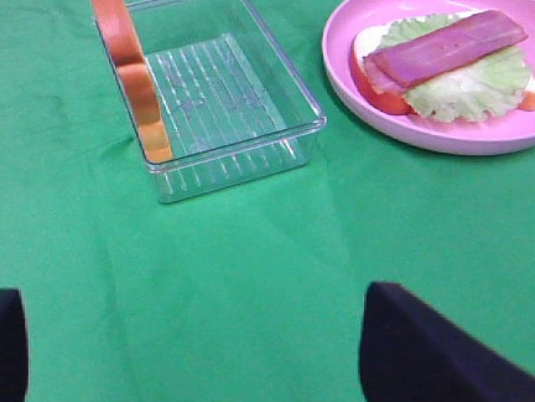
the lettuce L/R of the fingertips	right
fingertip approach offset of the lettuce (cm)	36
